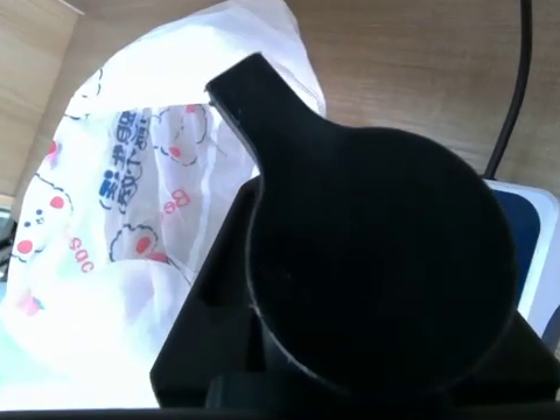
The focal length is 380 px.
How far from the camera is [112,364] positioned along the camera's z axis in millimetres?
310

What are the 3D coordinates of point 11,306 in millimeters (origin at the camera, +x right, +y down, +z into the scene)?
(-206, 74, 298)

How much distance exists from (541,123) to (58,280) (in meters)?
0.37

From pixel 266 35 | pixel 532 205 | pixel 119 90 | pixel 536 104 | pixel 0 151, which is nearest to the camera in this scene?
pixel 532 205

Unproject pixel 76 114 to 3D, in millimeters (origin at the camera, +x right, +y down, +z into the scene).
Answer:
(-192, -90, 367)

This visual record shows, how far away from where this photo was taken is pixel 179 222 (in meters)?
0.33

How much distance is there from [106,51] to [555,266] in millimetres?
551

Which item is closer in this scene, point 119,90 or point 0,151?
point 119,90

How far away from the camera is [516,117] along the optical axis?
199 mm

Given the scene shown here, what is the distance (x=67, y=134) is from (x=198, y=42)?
0.649ft

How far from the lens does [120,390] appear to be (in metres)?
0.31

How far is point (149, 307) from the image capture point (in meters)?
0.32

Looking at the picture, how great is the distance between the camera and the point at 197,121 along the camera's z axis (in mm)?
351

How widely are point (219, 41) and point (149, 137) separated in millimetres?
180

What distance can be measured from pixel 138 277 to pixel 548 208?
288 millimetres

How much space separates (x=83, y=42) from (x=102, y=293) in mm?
412

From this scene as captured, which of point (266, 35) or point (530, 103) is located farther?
point (266, 35)

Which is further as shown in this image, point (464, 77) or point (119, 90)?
point (119, 90)

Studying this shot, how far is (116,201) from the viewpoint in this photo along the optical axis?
0.38m

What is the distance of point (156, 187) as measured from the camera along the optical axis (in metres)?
0.37

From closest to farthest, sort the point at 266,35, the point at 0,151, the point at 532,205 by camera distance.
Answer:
the point at 532,205, the point at 266,35, the point at 0,151

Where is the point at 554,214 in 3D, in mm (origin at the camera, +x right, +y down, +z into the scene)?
(93, 1, 126)

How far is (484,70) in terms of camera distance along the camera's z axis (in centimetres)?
21.7
